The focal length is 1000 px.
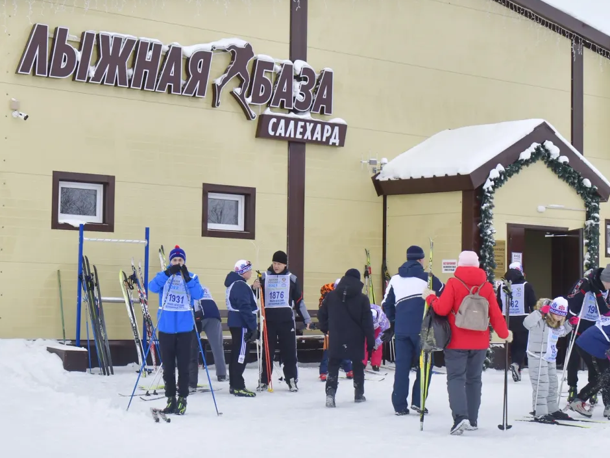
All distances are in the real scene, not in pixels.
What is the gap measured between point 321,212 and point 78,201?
13.5 ft

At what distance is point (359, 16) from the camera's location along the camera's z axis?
16266 millimetres

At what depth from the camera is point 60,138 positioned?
12.8 meters

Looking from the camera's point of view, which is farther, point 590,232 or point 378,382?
point 590,232

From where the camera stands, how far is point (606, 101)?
65.1 ft

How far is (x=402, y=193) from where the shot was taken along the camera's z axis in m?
15.9

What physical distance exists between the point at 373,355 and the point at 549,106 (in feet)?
23.8

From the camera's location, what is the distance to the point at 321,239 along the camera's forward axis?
15.6m

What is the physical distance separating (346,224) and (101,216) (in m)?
4.32

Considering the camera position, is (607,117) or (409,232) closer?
(409,232)

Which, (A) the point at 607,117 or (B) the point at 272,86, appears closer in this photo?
(B) the point at 272,86

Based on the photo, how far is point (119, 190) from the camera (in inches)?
524

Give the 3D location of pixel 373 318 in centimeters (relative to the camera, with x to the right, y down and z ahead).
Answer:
(86, 113, 1288)

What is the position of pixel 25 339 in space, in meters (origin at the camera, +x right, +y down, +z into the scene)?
(-3.54, 1.41, 12.41)

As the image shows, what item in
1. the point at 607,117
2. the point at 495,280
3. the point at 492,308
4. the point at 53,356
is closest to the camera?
the point at 492,308

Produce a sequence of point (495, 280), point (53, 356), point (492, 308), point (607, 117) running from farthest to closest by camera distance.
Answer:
point (607, 117), point (495, 280), point (53, 356), point (492, 308)

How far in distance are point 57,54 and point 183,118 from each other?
7.02ft

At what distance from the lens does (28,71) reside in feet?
40.9

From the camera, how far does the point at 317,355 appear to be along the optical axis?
1510 centimetres

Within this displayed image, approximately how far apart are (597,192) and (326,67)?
4748 millimetres

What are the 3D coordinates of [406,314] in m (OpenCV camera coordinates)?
(1.04, 0.88, 10.54)

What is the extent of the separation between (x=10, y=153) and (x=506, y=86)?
9.58 meters

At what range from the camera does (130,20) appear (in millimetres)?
13471
